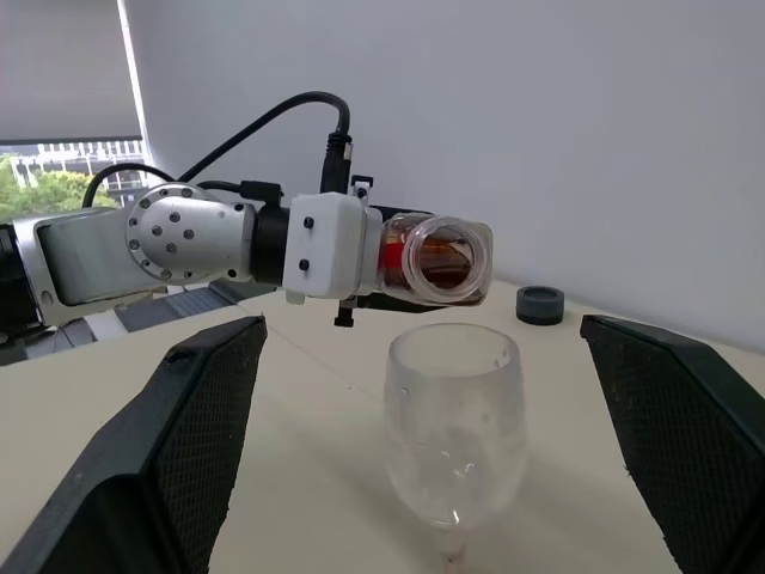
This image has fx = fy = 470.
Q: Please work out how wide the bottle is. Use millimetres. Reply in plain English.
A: Measured across, the bottle comes to 55 mm.
